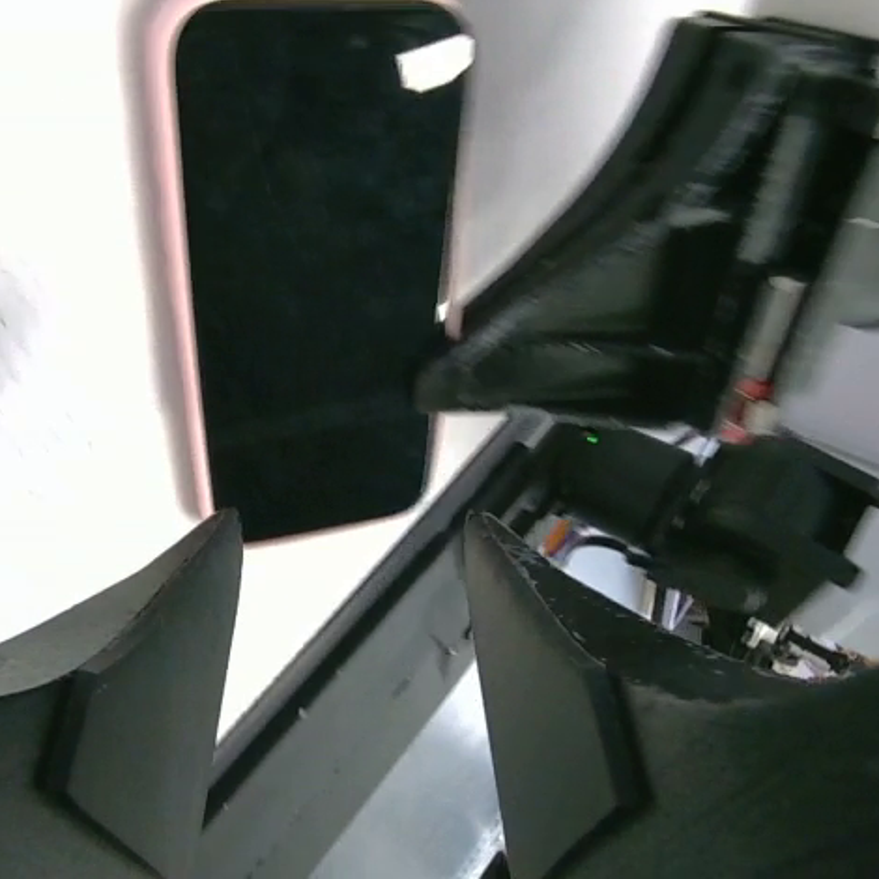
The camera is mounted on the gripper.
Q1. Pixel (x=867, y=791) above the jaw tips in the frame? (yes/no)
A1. No.

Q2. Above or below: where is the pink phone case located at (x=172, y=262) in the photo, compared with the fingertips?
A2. Above.

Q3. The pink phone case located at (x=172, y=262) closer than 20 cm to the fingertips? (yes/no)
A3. Yes.

